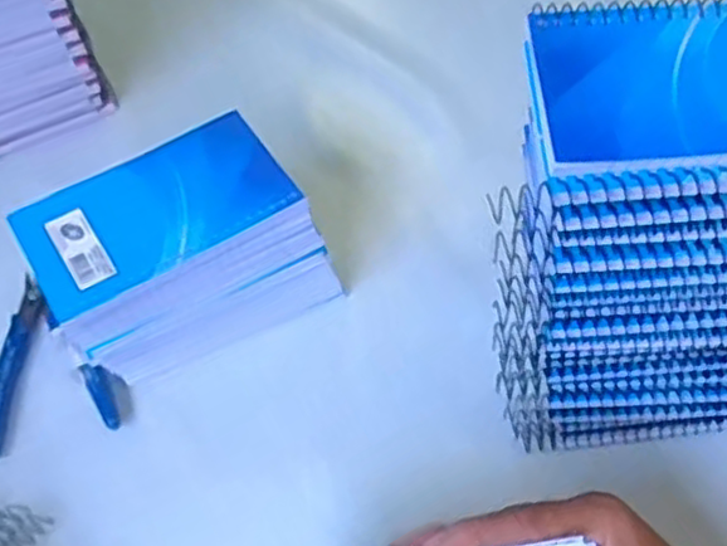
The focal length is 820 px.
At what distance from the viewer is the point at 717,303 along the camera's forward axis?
32.7cm

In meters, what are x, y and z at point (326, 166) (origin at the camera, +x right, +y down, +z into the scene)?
(-0.024, -0.072, 0.577)

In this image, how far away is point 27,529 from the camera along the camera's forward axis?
1.410 feet

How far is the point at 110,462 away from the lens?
0.448 m

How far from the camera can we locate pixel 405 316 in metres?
0.473

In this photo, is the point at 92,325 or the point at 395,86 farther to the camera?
the point at 395,86

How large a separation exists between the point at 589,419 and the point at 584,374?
3.3 cm

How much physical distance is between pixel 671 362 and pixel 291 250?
0.667ft

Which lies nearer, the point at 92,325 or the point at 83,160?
the point at 92,325

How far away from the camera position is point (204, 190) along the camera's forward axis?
442mm

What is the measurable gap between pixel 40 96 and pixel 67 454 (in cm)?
24.9

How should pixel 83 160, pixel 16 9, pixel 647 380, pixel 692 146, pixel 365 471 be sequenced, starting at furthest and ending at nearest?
pixel 83 160, pixel 16 9, pixel 365 471, pixel 647 380, pixel 692 146

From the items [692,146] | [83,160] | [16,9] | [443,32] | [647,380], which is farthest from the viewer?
[443,32]

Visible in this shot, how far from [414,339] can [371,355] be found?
26 mm

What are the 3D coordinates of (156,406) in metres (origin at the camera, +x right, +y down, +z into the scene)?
(-0.113, 0.075, 0.465)

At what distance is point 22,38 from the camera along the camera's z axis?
1.777ft

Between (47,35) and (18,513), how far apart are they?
292 mm

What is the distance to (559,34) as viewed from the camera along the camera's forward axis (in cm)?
32.0

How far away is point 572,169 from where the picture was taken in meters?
0.282

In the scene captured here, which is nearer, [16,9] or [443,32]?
[16,9]

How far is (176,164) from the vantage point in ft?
1.486

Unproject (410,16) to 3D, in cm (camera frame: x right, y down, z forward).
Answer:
(3.8, -19.7, 65.3)

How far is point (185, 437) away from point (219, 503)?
1.74 inches
